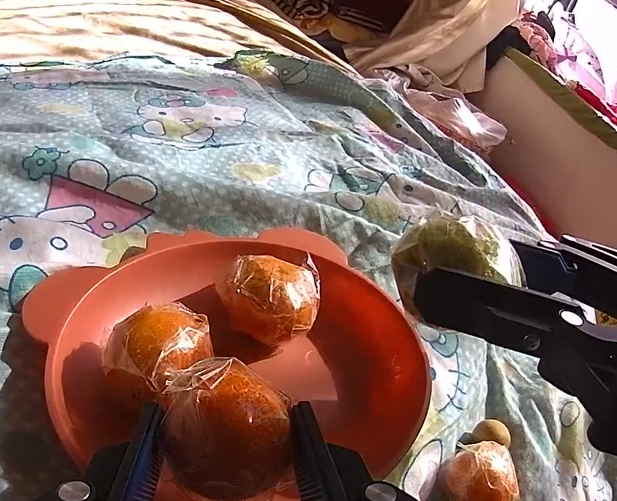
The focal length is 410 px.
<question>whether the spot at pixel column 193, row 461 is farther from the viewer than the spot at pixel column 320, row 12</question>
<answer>no</answer>
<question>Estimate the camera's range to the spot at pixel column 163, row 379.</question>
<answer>11.5 cm</answer>
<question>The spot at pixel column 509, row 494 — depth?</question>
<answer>15.0 cm</answer>
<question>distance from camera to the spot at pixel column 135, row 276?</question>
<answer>16.7 cm</answer>
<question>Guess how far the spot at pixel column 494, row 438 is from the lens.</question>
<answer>18.4 cm</answer>
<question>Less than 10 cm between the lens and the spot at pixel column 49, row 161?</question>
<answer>no</answer>
